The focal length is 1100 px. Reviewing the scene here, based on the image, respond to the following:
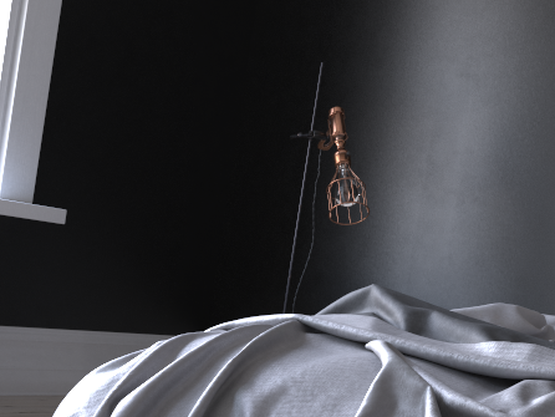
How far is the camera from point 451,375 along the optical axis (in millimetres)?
2441

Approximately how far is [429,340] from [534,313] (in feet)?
2.74

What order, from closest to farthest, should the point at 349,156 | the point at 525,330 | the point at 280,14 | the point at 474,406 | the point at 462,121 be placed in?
the point at 474,406
the point at 525,330
the point at 349,156
the point at 462,121
the point at 280,14

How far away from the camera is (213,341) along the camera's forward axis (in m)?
2.64

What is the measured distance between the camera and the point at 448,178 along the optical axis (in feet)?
17.7

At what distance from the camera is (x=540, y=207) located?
5039 millimetres

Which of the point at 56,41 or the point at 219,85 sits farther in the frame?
the point at 219,85

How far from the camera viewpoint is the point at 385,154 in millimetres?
5662

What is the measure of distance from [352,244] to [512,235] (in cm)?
93

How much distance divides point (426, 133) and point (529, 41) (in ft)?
2.24

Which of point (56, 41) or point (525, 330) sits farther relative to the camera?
point (56, 41)

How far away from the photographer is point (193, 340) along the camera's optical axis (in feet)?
9.10

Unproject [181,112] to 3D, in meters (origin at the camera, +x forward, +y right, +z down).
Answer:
(6.04, -0.51, -0.51)

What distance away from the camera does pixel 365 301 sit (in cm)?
310

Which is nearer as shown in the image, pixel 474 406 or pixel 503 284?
pixel 474 406

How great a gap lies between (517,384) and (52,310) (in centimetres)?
360

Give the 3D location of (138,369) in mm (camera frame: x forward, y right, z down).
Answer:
(2621, -326, 380)

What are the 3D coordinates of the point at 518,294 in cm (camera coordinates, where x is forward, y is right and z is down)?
(505, 112, 40)

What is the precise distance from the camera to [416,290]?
5.43 m

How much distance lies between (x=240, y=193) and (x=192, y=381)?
3744 millimetres

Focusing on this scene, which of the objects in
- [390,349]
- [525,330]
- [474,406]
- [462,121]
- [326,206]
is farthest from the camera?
[326,206]

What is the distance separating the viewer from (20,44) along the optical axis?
16.8 feet

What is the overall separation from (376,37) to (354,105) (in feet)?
1.19
